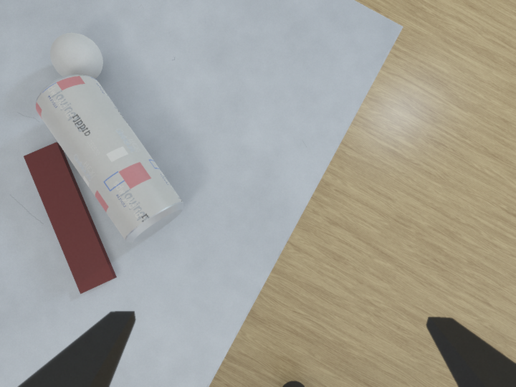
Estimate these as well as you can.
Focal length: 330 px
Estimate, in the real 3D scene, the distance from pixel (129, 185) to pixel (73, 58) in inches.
5 in.

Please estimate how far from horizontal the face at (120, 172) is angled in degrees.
11 degrees.

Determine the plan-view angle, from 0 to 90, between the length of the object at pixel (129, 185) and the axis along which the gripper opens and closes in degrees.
53 degrees.

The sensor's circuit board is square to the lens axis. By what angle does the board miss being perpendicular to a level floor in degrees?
85 degrees.

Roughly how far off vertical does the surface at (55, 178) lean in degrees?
90 degrees.

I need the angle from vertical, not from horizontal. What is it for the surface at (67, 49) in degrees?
81 degrees.

